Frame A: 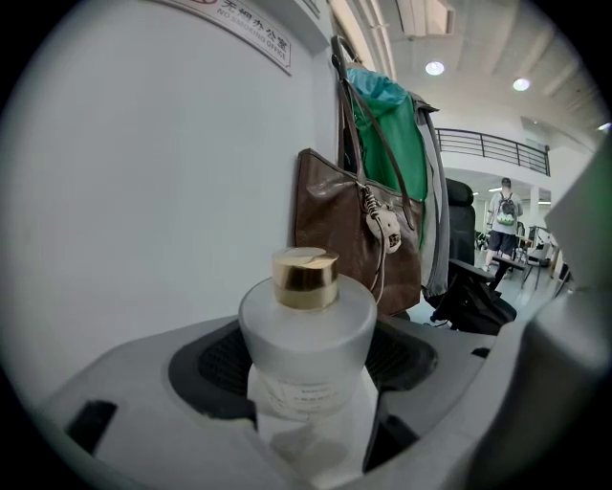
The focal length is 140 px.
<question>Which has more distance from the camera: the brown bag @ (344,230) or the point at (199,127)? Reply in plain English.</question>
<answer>The brown bag @ (344,230) sits farther back.</answer>
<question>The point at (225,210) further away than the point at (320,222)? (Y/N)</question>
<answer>N</answer>
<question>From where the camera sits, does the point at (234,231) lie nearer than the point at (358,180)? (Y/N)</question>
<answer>Y</answer>
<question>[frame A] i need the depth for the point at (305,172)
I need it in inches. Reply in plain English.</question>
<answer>The point at (305,172) sits about 8.0 inches away.</answer>
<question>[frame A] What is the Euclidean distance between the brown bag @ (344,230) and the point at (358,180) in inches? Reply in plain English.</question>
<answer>I'd say 3.6 inches.</answer>
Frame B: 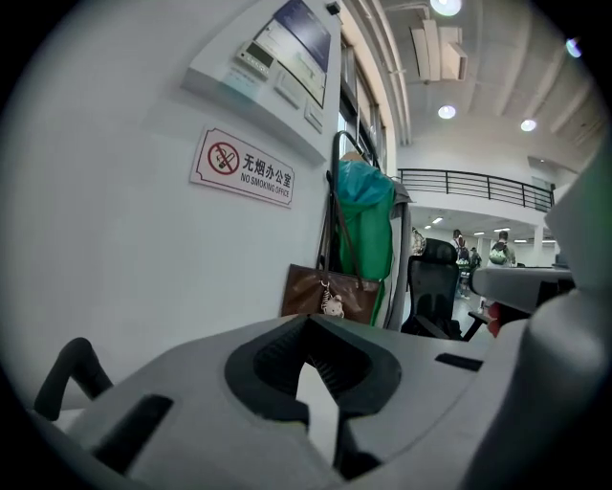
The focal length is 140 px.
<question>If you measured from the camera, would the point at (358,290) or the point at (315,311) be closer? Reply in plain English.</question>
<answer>Closer: the point at (315,311)</answer>
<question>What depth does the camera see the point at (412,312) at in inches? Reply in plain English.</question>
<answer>It's roughly 31.7 inches from the lens.</answer>
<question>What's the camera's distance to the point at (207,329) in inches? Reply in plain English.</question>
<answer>Roughly 9.3 inches.</answer>
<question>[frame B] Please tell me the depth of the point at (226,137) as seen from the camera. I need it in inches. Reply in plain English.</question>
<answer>Depth: 8.6 inches.</answer>
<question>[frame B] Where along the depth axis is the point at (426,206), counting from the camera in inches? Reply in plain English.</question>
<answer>It's roughly 152.2 inches from the lens.</answer>
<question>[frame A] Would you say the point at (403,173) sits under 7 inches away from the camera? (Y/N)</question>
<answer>N</answer>
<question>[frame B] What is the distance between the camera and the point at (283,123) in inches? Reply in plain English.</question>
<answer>10.6 inches or so.</answer>
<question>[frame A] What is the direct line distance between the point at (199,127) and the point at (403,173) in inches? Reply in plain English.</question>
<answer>approx 18.3 inches</answer>
